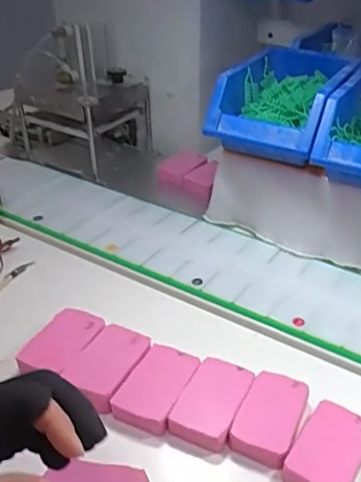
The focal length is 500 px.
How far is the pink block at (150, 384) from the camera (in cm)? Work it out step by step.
Edges: (171, 347), (131, 425)
Physical size ≈ 7.1 cm
Size in pixels = √((171 − 131)² + (425 − 347)²) = 88 px
Depth = focal length × physical size ÷ size in pixels = 500 × 7.1 ÷ 88 = 40.3 cm
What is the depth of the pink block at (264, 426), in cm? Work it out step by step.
Edges: (287, 376), (250, 458)
Physical size ≈ 6.9 cm
Size in pixels = √((287 − 250)² + (458 − 376)²) = 90 px
Depth = focal length × physical size ÷ size in pixels = 500 × 6.9 ÷ 90 = 38.3 cm
